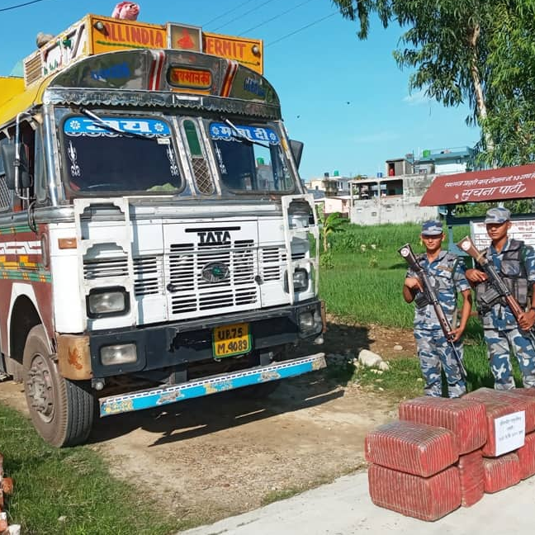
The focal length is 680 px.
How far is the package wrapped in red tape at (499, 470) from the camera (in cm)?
424.6
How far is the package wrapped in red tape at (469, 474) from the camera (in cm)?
408.6
